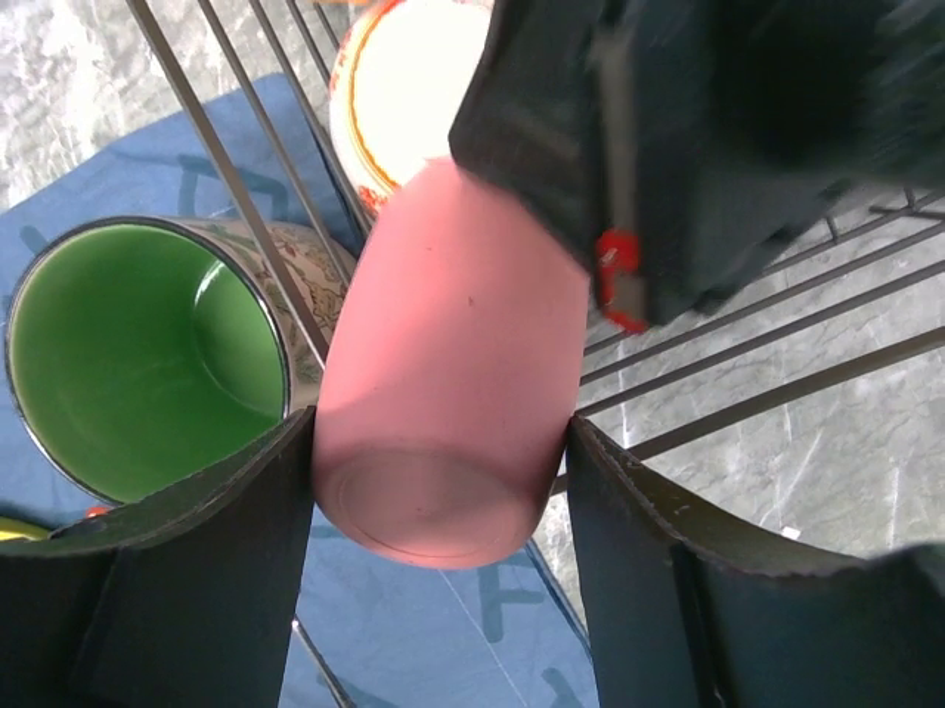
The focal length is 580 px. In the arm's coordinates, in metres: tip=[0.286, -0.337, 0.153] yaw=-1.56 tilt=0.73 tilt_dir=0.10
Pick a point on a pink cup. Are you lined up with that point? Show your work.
Pink cup: pixel (448, 397)
Spot straight below the gripper: (447, 426)
Gap right in the image ~ 0.004 m
Gap up in the image ~ 0.014 m
Image right, in the arm's axes = (cos(yaw), sin(yaw)) = (cos(-1.56), sin(-1.56)) = (0.011, -1.000)
Image up, in the arm's axes = (-sin(yaw), cos(yaw)) = (1.000, 0.011)
Move = gap right * image right + gap up * image up = 0.004 * (0.011, -1.000) + 0.014 * (1.000, 0.011) = (0.014, -0.004) m
Target = tip + move = (0.286, -0.337) + (0.014, -0.004) = (0.300, -0.341) m
Distance to move = sqrt(0.014**2 + (-0.004)**2) = 0.015 m
Lined up (within 0.02 m)? 0.015 < 0.02, so yes
